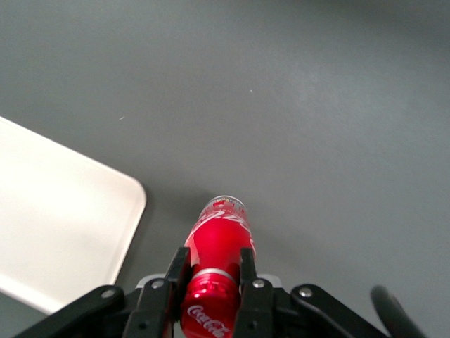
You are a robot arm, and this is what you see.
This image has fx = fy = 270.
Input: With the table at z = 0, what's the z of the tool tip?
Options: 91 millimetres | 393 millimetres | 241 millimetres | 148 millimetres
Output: 241 millimetres
